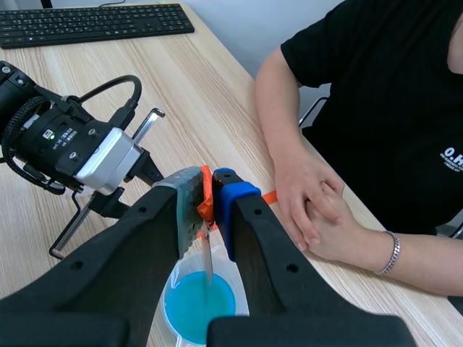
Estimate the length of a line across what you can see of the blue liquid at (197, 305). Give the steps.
Actual size: about 7.7 cm
Opposite edges: (175, 328), (223, 280)
Apparent size = sqrt((223 - 175)^2 + (328 - 280)^2) = 68 px
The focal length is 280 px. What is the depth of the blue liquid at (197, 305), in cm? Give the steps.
Distance = focal length * actual size / apparent size = 280 * 7.7 / 68 = 31.7 cm
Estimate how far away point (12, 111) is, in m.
0.23
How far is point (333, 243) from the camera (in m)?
0.40
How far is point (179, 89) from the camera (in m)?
0.59
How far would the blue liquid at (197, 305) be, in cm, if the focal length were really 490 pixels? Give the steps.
Distance = focal length * actual size / apparent size = 490 * 7.7 / 68 = 55.5 cm
